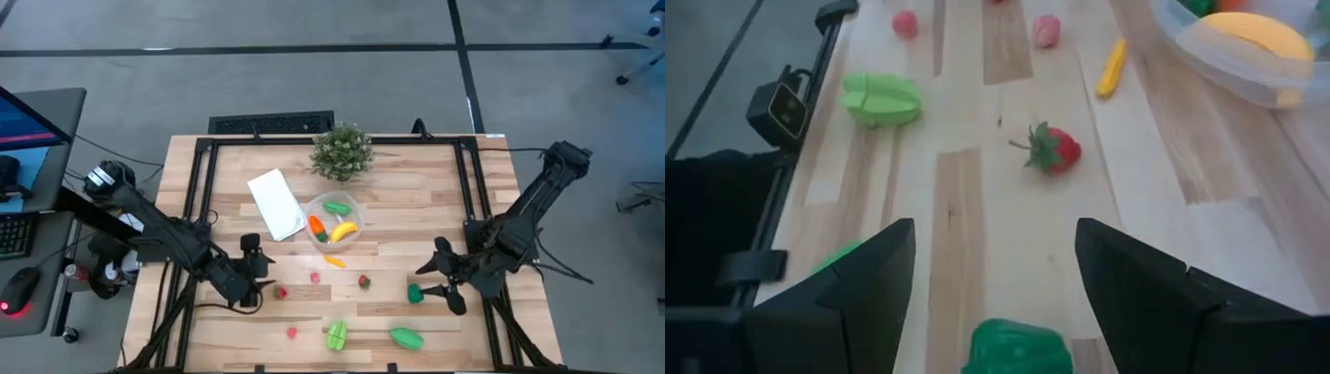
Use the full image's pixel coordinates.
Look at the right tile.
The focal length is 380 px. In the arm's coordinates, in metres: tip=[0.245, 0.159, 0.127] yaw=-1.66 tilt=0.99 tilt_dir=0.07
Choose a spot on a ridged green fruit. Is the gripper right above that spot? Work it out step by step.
Ridged green fruit: at (881, 99)
Spot straight below the gripper: (1029, 324)
Offset right in the image: about -0.112 m
Offset up in the image: about 0.196 m
Image right, in the arm's axes = (cos(yaw), sin(yaw)) = (cos(-1.66), sin(-1.66)) = (-0.089, -0.996)
Image up, in the arm's axes = (-sin(yaw), cos(yaw)) = (0.996, -0.089)
Move = offset right * image right + offset up * image up = -0.112 * (-0.089, -0.996) + 0.196 * (0.996, -0.089) = (0.205, 0.094) m
Goal = tip + move = (0.245, 0.159) + (0.205, 0.094) = (0.450, 0.253) m
Distance to move = sqrt(0.205^2 + 0.094^2) = 0.226 m
Lined up (within 0.02 m)? 0.226 >= 0.02, so no
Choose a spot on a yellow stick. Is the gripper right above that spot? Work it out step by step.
Yellow stick: at (1112, 68)
Spot straight below the gripper: (1029, 324)
Offset right in the image: about 0.089 m
Offset up in the image: about 0.209 m
Image right, in the arm's axes = (cos(yaw), sin(yaw)) = (cos(-1.66), sin(-1.66)) = (-0.089, -0.996)
Image up, in the arm's axes = (-sin(yaw), cos(yaw)) = (0.996, -0.089)
Move = offset right * image right + offset up * image up = 0.089 * (-0.089, -0.996) + 0.209 * (0.996, -0.089) = (0.200, -0.107) m
Goal = tip + move = (0.245, 0.159) + (0.200, -0.107) = (0.445, 0.052) m
Distance to move = sqrt(0.200^2 + (-0.107)^2) = 0.227 m
Lined up (within 0.02 m)? 0.227 >= 0.02, so no
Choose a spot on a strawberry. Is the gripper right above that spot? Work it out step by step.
Strawberry: at (1050, 148)
Spot straight below the gripper: (1029, 324)
Offset right in the image: about 0.026 m
Offset up in the image: about 0.117 m
Image right, in the arm's axes = (cos(yaw), sin(yaw)) = (cos(-1.66), sin(-1.66)) = (-0.089, -0.996)
Image up, in the arm's axes = (-sin(yaw), cos(yaw)) = (0.996, -0.089)
Move = offset right * image right + offset up * image up = 0.026 * (-0.089, -0.996) + 0.117 * (0.996, -0.089) = (0.114, -0.036) m
Goal = tip + move = (0.245, 0.159) + (0.114, -0.036) = (0.359, 0.123) m
Distance to move = sqrt(0.114^2 + (-0.036)^2) = 0.120 m
Lined up (within 0.02 m)? 0.120 >= 0.02, so no
